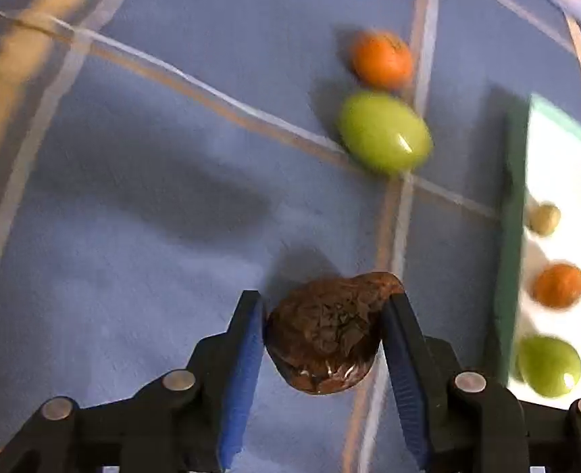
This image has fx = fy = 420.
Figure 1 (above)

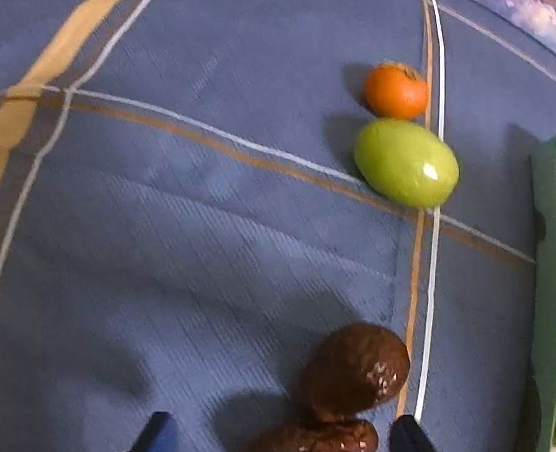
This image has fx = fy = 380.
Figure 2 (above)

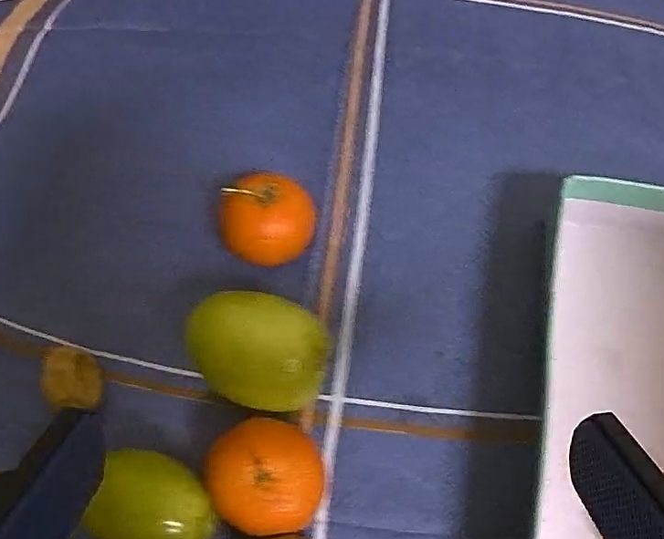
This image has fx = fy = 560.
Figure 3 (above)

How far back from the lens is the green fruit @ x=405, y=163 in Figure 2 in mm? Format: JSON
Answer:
{"value_mm": 160}
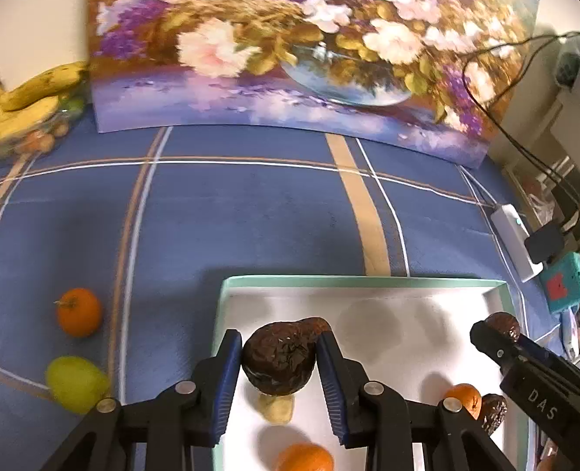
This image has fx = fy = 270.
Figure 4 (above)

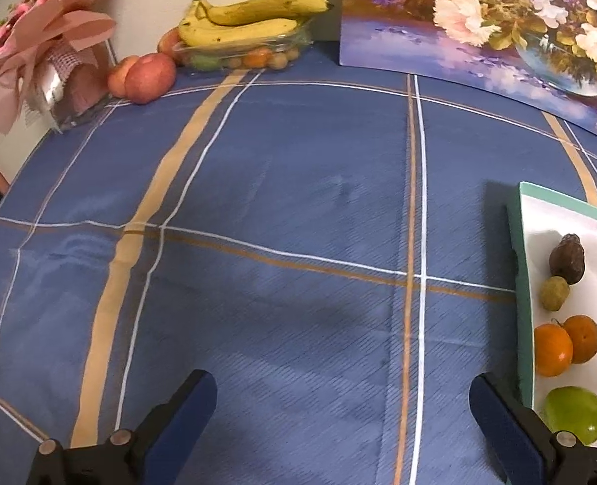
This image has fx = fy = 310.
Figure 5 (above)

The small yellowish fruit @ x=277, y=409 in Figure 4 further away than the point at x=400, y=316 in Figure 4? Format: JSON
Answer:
{"value": false}
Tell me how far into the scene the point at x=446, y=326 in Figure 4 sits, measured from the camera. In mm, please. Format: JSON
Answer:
{"value_mm": 212}
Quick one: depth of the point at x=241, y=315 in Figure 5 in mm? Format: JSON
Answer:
{"value_mm": 195}
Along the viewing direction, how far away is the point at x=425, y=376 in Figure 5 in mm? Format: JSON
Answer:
{"value_mm": 162}
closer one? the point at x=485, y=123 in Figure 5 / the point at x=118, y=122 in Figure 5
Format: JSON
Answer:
{"value": "point at x=485, y=123 in Figure 5"}
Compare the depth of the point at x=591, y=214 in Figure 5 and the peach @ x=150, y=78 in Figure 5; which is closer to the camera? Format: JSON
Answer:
{"value": "point at x=591, y=214 in Figure 5"}
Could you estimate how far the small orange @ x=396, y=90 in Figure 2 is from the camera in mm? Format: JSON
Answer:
{"value_mm": 188}
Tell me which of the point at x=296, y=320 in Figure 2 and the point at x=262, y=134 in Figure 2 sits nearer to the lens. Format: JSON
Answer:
{"value": "point at x=296, y=320 in Figure 2"}
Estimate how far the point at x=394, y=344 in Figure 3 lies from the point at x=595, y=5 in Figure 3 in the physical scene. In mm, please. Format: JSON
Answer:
{"value_mm": 242}
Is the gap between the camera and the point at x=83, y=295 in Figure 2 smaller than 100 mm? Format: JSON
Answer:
{"value": false}
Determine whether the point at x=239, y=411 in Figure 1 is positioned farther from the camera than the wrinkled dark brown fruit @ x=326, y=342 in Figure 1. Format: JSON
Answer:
{"value": false}
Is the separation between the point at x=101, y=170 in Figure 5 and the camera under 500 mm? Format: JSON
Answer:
{"value": true}
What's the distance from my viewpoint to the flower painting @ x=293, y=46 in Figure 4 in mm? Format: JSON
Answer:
{"value_mm": 243}
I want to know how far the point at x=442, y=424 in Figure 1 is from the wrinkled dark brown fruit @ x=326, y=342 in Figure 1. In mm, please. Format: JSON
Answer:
{"value_mm": 47}
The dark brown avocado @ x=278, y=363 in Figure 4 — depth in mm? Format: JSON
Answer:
{"value_mm": 102}
